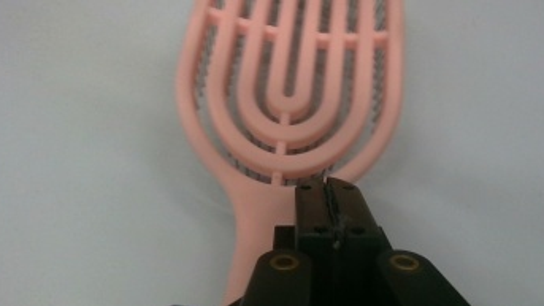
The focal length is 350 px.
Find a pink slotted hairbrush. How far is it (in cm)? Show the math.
Pixel: (289, 78)
Opposite edges: (197, 151), (381, 151)
Span in the image = 381 − 197 = 184 px
Physical span ≈ 4.8 cm
Depth = focal length × physical span ÷ span in the image = 350 × 4.8 ÷ 184 = 9.1 cm
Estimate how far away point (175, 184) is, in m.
0.131
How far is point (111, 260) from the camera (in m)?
0.120
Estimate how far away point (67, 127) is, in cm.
13.5
